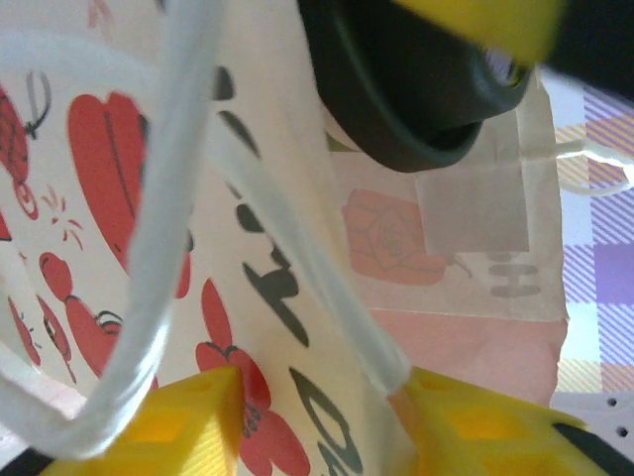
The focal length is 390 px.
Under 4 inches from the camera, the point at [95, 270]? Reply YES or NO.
NO
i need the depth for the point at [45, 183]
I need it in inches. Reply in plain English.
Relative to the camera, the point at [45, 183] sits at a depth of 5.1 inches.
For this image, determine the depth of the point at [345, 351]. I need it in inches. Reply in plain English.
The range from the camera to the point at [345, 351] is 2.9 inches.
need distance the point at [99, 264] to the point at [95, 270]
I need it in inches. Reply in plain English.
The 3D distance between the point at [99, 264] and the point at [95, 270] comes to 0.2 inches.
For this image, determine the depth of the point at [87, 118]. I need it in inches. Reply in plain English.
Measured from the camera, the point at [87, 118] is 4.0 inches away.
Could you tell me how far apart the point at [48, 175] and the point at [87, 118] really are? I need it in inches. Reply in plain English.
The distance of the point at [48, 175] from the point at [87, 118] is about 1.4 inches.
